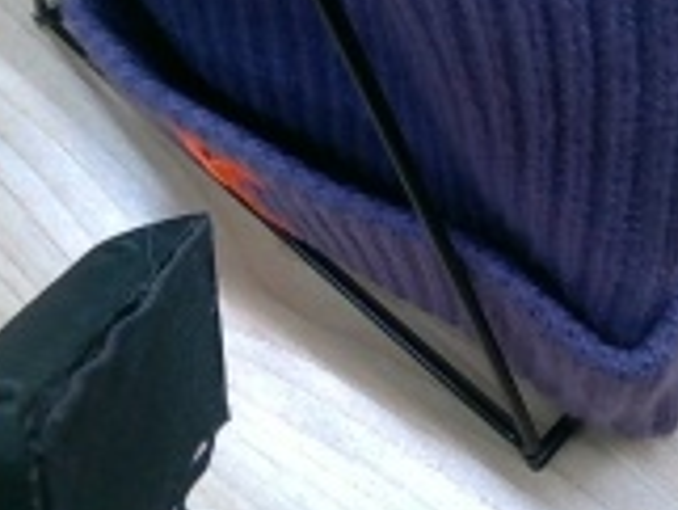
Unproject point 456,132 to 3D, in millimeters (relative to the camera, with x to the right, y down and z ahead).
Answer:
(19, -19, 142)

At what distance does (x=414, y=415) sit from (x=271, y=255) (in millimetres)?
55

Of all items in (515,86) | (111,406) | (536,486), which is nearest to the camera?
(111,406)

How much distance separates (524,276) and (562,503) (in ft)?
0.222

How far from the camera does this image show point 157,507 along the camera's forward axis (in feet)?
0.279

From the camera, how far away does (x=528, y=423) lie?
0.193 meters

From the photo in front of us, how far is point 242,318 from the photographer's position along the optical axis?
23.0 centimetres

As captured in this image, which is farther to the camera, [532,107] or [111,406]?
[532,107]

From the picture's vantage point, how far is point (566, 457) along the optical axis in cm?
20.6

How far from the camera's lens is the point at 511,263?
0.528 feet

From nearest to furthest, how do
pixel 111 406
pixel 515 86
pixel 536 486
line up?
1. pixel 111 406
2. pixel 515 86
3. pixel 536 486

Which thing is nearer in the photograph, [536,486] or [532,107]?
[532,107]

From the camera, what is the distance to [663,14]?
11.2 centimetres

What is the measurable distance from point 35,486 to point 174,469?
22 mm

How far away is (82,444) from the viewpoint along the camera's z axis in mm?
73

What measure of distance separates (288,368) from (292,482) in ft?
0.088

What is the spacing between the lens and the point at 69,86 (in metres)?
0.268

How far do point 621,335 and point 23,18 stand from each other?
0.205 metres

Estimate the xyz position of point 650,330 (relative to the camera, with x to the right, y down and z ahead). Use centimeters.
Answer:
(5.5, 1.4, 15.6)

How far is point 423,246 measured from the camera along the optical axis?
0.561 ft

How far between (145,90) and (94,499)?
0.444 feet

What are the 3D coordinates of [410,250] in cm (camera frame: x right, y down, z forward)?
(1.4, -0.1, 17.6)
